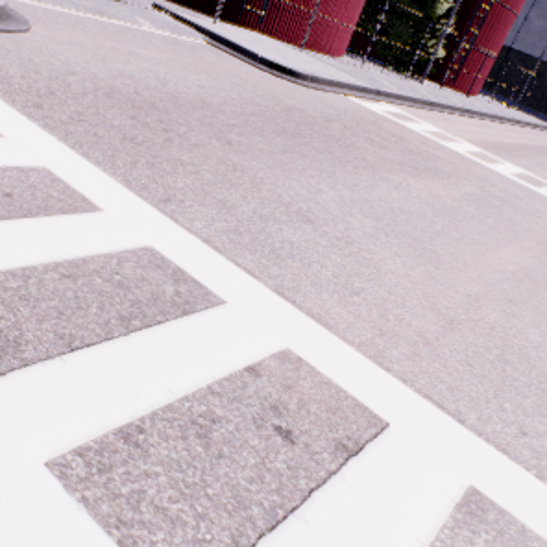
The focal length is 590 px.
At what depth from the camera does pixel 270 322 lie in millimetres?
4225

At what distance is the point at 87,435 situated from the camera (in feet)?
8.94

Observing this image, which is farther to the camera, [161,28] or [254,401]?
[161,28]

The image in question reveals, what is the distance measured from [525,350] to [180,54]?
1027 centimetres

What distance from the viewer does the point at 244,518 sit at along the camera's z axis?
262 cm

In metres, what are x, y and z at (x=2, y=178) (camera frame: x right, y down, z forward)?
(-2.12, -0.74, 4.71)

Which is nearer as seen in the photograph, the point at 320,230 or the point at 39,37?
the point at 320,230

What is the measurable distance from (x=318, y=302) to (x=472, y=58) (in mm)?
41369

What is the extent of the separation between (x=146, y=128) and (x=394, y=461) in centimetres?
534

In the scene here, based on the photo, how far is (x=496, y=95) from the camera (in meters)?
68.1

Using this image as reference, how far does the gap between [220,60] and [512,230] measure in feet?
27.3

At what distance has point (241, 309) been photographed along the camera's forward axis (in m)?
4.24

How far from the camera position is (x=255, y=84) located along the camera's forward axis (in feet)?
43.4

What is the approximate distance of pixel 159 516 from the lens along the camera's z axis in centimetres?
247

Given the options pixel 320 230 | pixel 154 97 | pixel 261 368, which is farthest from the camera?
pixel 154 97

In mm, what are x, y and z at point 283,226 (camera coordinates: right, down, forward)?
(108, -474, 6029)

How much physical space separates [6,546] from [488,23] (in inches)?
1754

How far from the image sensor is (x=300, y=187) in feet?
24.4

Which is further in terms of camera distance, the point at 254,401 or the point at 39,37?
the point at 39,37

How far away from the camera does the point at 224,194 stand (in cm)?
621

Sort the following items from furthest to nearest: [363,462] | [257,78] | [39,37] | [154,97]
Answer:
[257,78]
[39,37]
[154,97]
[363,462]

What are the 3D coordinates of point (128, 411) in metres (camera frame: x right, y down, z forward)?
(-0.72, 0.69, 2.95)

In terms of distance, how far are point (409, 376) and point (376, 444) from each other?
961mm
